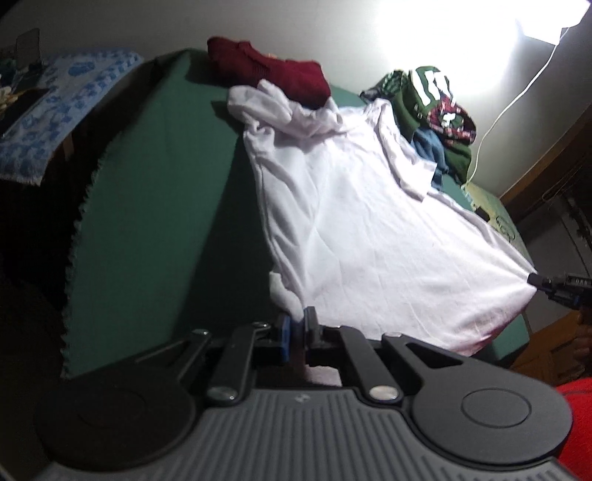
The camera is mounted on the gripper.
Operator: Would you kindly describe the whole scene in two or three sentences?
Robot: A black gripper in the foreground reaches over a flat surface covered in green, where a large piece of white fabric is spread out. Bundled fabrics rest along the far side near a pale wall, with a bright light at the upper right. Another gripper is visible at the right edge, and a blue and white patterned cloth lies at the upper left.
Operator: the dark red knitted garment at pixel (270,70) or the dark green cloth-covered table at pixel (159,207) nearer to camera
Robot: Looks like the dark green cloth-covered table.
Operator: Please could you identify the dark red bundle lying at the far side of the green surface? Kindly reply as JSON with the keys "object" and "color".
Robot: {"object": "folded cloth or garment", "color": "dark red"}
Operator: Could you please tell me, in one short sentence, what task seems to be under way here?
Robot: A white garment or cloth seems to be being spread out or folded by grippers.
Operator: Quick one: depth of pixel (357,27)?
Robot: 58.0 centimeters.
